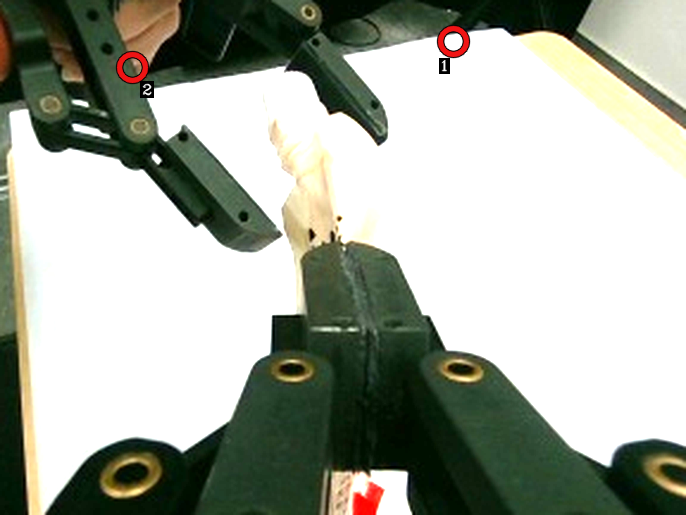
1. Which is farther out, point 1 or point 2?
Point 1
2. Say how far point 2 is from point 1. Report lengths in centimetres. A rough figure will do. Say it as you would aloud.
Forty-eight centimetres
